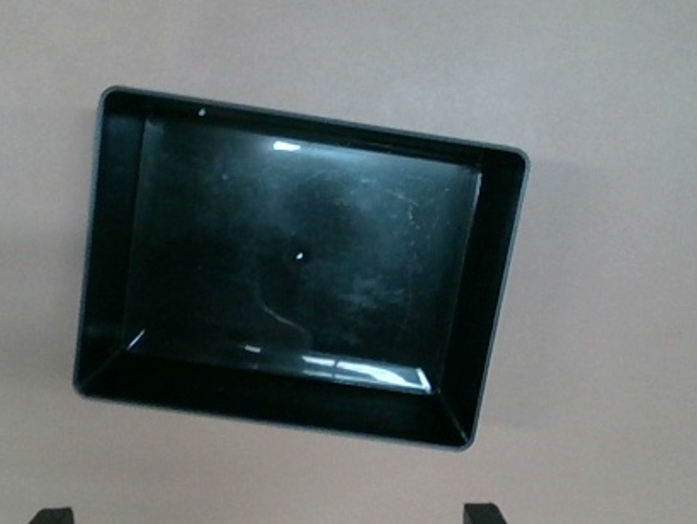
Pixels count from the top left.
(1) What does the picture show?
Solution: A black rectangular plastic tray sits on a plain pinkish-beige surface, with two dark gripper tips visible at the bottom edge.
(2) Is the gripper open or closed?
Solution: Open
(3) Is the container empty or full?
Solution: Empty
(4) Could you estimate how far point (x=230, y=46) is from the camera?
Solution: Approximately 57 centimetres
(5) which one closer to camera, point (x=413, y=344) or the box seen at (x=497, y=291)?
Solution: The box seen at (x=497, y=291)
